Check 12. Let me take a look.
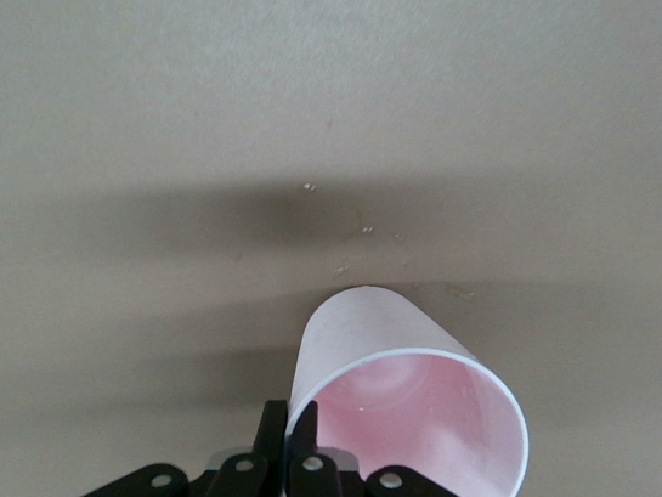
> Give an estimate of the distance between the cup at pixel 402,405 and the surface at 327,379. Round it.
roughly 9 cm
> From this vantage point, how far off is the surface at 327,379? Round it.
roughly 14 cm
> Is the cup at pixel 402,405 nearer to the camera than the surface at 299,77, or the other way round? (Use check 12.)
the surface at 299,77
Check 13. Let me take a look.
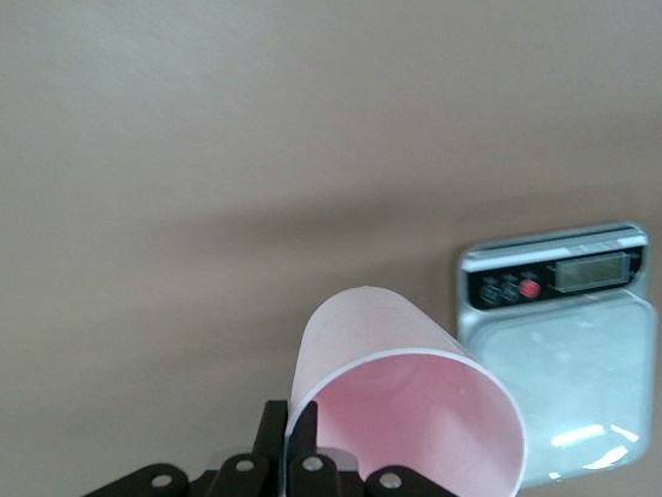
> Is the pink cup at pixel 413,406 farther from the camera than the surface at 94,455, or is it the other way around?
the surface at 94,455
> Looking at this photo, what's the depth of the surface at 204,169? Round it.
roughly 30 cm
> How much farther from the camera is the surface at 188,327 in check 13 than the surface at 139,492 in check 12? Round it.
22 cm
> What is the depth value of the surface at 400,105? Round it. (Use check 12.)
roughly 19 cm
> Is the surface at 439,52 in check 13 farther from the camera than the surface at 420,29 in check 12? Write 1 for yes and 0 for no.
1
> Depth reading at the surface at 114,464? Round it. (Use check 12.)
roughly 23 cm
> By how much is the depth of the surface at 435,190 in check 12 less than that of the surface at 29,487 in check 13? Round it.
14 cm
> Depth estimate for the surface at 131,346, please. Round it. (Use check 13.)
roughly 32 cm
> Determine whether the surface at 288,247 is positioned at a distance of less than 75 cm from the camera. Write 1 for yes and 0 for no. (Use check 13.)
1
